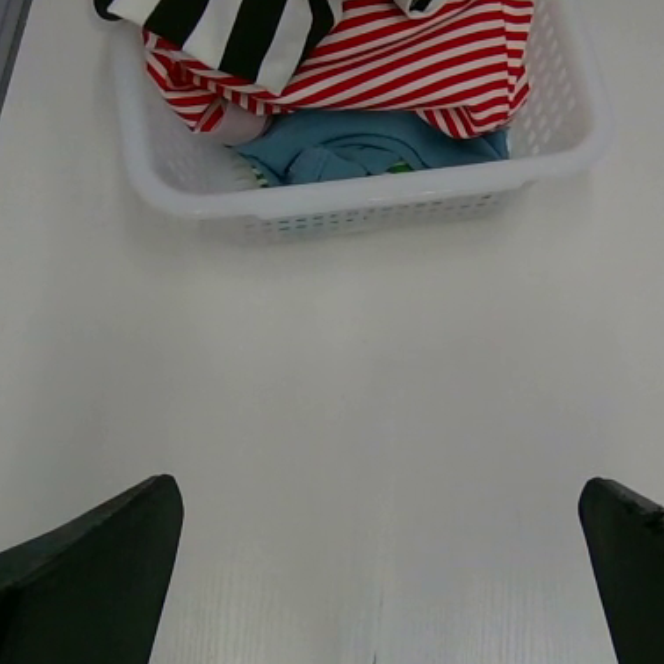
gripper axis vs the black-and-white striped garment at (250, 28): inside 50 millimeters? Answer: No
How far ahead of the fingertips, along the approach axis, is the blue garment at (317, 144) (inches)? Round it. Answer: 12 inches
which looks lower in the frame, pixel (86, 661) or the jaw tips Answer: Pixel (86, 661)
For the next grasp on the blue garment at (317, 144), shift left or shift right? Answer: Left
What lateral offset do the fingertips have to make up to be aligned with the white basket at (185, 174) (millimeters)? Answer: Left 124 millimeters
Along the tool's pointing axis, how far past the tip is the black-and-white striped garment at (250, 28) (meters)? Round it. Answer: 0.28 meters
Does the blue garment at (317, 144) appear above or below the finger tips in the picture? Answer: Above
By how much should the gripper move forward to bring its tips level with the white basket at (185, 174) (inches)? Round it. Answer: 11 inches
